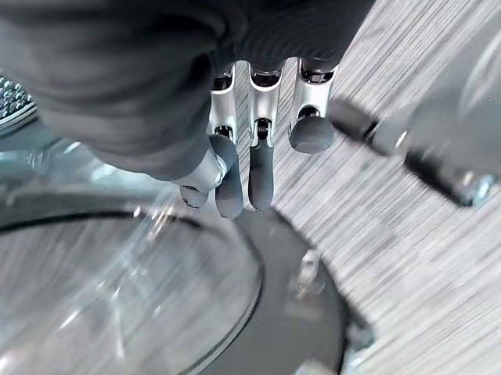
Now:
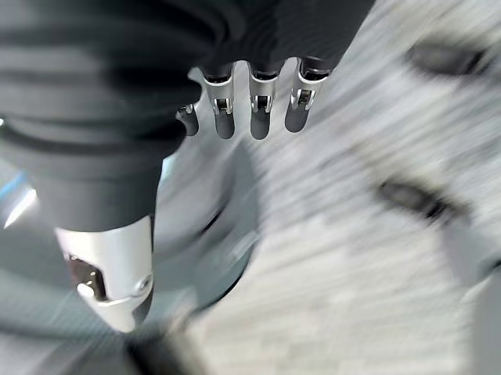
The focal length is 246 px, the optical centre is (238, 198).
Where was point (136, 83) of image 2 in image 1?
on the gripper
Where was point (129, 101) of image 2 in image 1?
on the gripper
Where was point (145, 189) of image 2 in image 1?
on the gripper
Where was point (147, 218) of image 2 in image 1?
on the gripper
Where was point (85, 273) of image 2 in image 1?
on the gripper
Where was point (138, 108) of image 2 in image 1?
on the gripper
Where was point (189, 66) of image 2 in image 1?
on the gripper
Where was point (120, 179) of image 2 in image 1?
on the gripper
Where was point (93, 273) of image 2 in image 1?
on the gripper
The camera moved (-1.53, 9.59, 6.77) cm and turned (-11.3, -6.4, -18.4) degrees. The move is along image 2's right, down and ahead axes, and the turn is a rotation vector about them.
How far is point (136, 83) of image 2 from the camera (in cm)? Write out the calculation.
Match in image 1: it moves with the camera, so can't triangulate
Depth by eye ≈ 4.8 cm
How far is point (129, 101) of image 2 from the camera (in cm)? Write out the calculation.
Match in image 1: it moves with the camera, so can't triangulate
Depth by eye ≈ 4.8 cm
